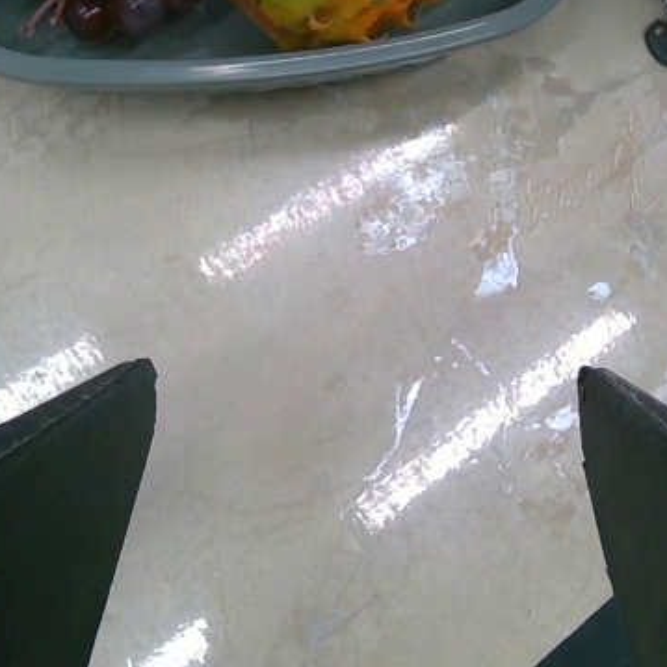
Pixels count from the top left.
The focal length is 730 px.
Depth-wise, along the approach, the key @ column 666, row 38 lies in front of the fingers by 9 inches.
With respect to the fingers, the key @ column 666, row 38 is located on the right.
